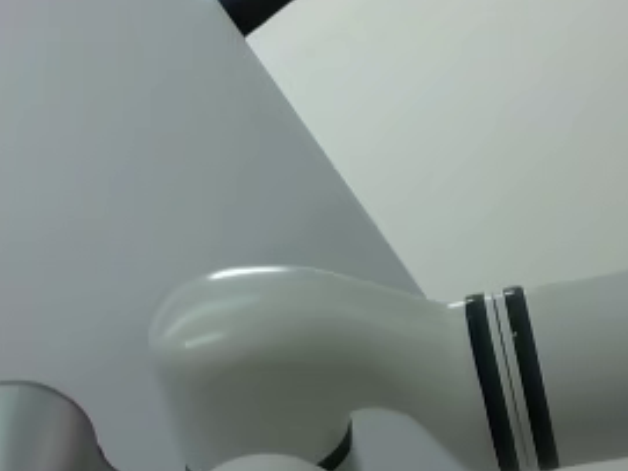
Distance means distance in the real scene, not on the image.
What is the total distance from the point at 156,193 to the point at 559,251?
6.087 feet

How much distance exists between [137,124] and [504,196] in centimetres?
194.8

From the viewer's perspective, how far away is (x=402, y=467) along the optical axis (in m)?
0.878

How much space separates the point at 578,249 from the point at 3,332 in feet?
6.189

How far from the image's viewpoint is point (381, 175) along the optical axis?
307.7 cm

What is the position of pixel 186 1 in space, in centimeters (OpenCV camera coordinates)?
(-9.1, -16.8, 101.0)

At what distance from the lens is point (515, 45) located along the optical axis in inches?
118.31

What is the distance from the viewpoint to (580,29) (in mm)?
2914

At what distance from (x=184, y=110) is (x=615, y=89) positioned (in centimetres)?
194.4

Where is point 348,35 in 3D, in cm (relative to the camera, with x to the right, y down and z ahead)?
(7.9, -46.4, 331.5)

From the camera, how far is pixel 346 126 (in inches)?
125.53

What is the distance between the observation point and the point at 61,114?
3.277 ft

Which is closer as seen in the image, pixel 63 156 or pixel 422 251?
pixel 63 156

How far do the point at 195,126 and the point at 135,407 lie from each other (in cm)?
20.0

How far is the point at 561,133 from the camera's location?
2.835 m

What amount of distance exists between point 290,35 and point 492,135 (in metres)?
0.687

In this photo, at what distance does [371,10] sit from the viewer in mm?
3307

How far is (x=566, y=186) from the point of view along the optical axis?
2778 millimetres

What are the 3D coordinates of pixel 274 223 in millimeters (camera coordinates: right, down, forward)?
(-26, -8, 942)
